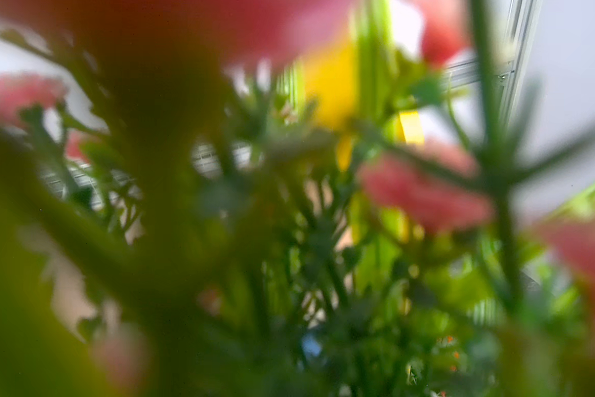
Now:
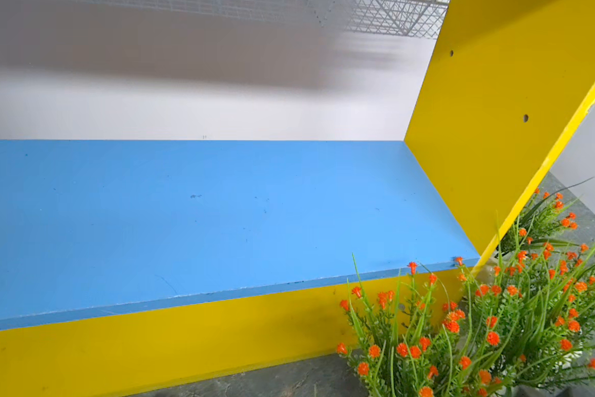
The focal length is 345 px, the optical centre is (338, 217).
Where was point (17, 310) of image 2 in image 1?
out of view
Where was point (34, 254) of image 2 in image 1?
out of view
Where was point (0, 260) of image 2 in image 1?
out of view
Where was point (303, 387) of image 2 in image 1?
out of view
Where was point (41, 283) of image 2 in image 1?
out of view
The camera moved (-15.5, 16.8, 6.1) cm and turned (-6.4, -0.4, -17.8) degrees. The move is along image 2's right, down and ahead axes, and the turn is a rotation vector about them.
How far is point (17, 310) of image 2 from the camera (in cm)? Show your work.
Same point in image 1: out of view, so can't triangulate
Depth by eye ≈ 23.4 cm
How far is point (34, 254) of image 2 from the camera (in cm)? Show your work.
Same point in image 1: out of view, so can't triangulate
Depth by eye ≈ 26.4 cm
